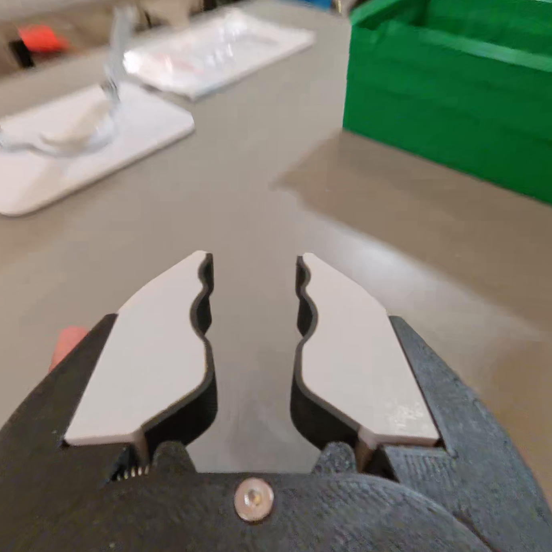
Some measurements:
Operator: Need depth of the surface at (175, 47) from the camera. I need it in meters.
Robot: 0.517
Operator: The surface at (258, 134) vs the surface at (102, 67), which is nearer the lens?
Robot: surface at (258, 134)
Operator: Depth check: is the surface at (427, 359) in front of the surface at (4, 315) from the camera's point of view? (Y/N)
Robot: Y
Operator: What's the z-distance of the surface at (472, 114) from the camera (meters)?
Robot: 0.293
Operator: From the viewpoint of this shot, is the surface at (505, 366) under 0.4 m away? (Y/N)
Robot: Y
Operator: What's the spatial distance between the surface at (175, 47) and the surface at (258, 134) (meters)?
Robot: 0.293
